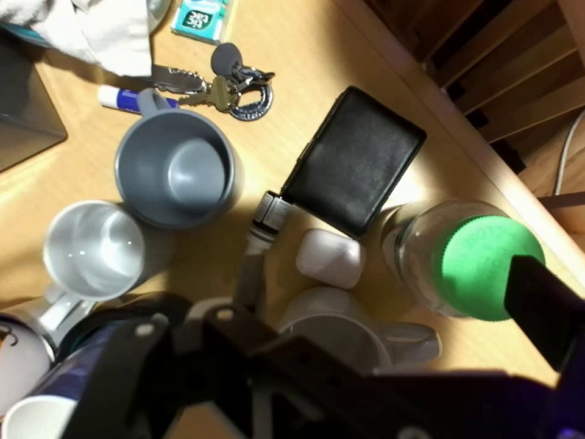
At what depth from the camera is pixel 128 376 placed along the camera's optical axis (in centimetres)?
9.2

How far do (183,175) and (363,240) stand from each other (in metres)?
0.17

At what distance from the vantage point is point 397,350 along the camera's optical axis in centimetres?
32.3

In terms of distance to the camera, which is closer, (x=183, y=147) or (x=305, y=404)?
(x=305, y=404)

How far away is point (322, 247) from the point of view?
400mm

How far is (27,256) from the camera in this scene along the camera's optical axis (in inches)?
16.70

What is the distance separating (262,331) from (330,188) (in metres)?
0.29

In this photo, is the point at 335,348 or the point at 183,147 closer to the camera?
the point at 335,348

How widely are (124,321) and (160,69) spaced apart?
220mm

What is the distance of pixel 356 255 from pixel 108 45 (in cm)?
26.0

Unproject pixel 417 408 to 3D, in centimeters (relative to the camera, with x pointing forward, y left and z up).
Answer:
(8.3, -2.3, -3.5)

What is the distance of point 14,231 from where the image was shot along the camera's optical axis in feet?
1.39

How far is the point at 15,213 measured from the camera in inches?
16.68

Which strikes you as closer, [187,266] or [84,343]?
[84,343]

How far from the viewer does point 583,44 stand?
1.147 feet

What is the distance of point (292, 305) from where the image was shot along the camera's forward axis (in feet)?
1.25

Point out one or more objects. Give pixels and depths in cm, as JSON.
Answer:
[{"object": "black wallet", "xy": [355, 159], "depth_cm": 38.1}, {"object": "Tic Tac box", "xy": [200, 20], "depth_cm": 39.5}]

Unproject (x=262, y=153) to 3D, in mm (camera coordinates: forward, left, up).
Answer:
(410, 27, 60)
